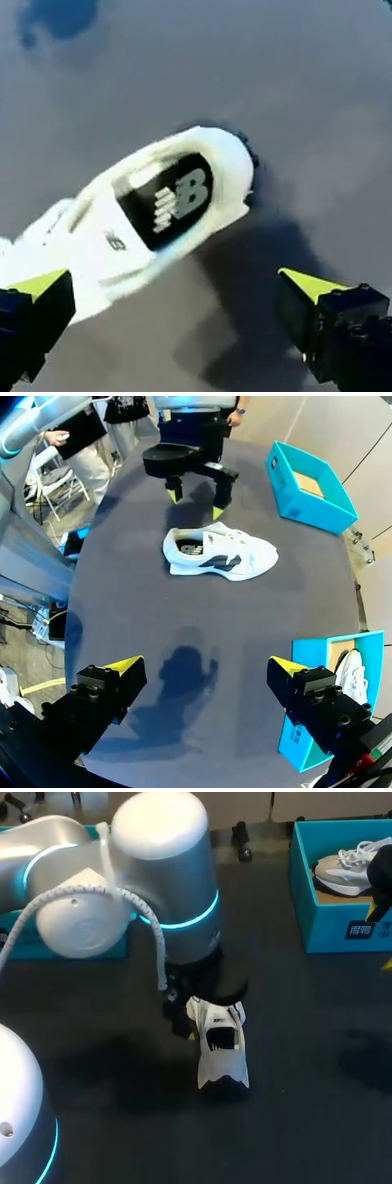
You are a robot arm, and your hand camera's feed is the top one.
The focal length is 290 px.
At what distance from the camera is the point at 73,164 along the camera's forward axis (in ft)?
0.90

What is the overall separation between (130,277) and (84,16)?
11.59 inches

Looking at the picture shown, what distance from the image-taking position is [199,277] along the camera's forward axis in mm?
272

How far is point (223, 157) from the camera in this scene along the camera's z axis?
0.520 feet

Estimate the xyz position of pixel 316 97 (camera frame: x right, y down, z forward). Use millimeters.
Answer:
(125, -98, 260)

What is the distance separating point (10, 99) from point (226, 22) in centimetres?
27.1

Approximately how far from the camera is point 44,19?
272 mm

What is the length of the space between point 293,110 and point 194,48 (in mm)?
120

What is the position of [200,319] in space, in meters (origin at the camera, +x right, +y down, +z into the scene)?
(0.006, 0.128, 0.273)

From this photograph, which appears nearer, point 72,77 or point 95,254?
point 95,254

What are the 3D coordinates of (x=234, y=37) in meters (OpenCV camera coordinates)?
(0.043, -0.163, 0.262)

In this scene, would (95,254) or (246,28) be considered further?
(246,28)

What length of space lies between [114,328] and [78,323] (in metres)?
0.04

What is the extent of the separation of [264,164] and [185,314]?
0.17 meters

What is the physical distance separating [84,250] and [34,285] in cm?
11.4

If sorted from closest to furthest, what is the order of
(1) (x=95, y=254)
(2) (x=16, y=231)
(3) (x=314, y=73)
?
(1) (x=95, y=254)
(3) (x=314, y=73)
(2) (x=16, y=231)

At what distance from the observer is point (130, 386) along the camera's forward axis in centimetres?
28.0

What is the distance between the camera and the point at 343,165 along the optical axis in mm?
261

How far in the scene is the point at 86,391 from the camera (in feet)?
0.93

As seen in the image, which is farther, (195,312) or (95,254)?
(195,312)

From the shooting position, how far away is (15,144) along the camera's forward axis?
278mm

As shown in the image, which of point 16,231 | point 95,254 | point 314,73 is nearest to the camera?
point 95,254

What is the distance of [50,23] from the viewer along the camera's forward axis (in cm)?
27.2
